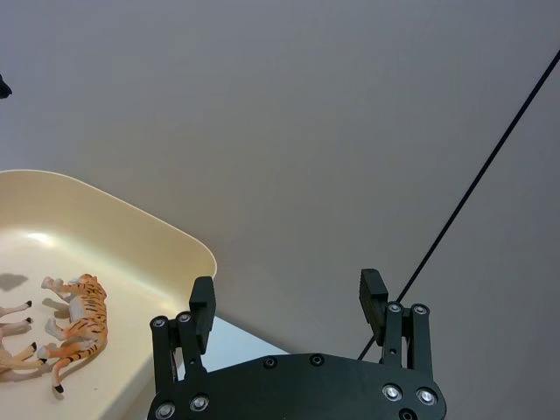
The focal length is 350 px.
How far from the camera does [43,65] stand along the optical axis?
35.0cm

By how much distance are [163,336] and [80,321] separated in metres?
0.20

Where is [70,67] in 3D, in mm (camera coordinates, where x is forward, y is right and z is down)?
(343, -208, -143)

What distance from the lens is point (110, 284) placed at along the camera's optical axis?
372mm

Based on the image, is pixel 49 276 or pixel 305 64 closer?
pixel 305 64

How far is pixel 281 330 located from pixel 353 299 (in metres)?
0.09

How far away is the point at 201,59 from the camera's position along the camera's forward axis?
1.002 feet

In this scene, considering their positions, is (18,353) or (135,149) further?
(135,149)

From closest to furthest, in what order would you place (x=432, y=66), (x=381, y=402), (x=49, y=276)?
(x=381, y=402)
(x=432, y=66)
(x=49, y=276)

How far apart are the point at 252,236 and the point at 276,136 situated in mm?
105

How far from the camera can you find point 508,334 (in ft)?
1.02

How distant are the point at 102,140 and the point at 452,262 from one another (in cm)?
36.7

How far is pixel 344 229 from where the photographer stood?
1.062 feet

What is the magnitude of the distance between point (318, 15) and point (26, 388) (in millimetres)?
365

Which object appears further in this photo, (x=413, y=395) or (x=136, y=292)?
(x=136, y=292)

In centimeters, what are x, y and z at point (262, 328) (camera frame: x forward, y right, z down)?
(39.1, -1.7, 13.4)

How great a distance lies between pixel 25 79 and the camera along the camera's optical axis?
361 millimetres

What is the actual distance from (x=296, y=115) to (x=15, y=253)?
325mm

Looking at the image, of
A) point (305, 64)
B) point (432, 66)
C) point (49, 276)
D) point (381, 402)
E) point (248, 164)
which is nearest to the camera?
point (381, 402)

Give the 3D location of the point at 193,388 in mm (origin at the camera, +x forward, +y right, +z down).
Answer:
(105, -26, 55)

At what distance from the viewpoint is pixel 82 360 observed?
0.29 meters

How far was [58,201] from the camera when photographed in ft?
1.26

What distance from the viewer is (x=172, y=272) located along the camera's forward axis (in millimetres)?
383
